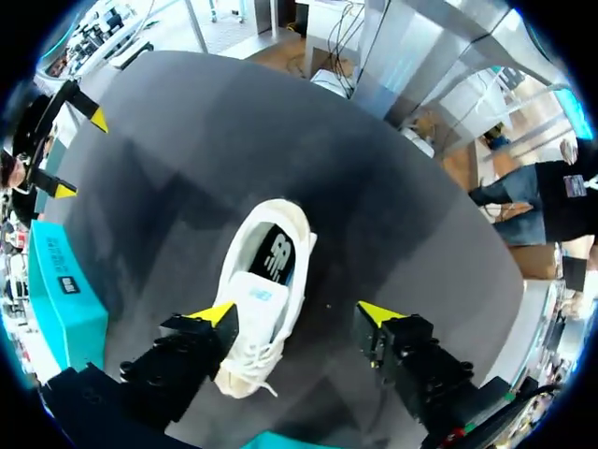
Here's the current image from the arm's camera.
Estimate the camera's range to the spot at (164,204). Use mm. Just the number.
Answer: 282
camera to the spot at (327,101) distance pls
Use mm. Just the number.
Answer: 315
Measure the spot at (327,101) to the spot at (276,197), straight line. Use mm. Just the number.
Answer: 215
What's the depth of the spot at (276,197) in this frame, in mm? Just the number.
Answer: 290
